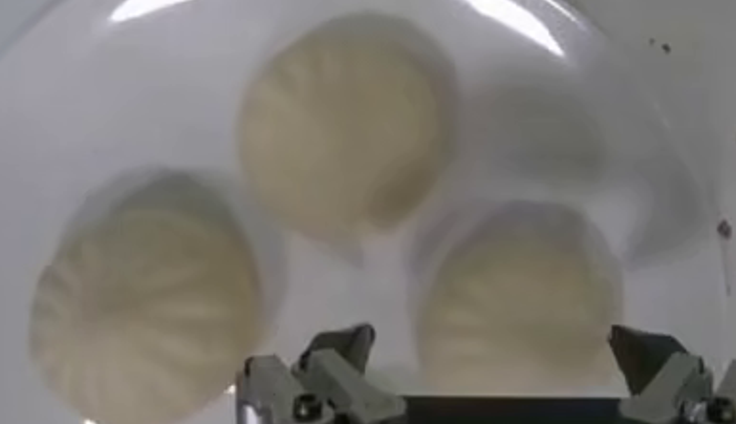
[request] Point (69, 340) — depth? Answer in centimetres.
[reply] About 25.7 cm.
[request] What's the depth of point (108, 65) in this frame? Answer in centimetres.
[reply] It's 25.7 cm away.
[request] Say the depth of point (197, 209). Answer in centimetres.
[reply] Point (197, 209) sits about 26.2 cm away.
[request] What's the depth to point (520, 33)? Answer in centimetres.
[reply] Somewhere near 24.6 cm.
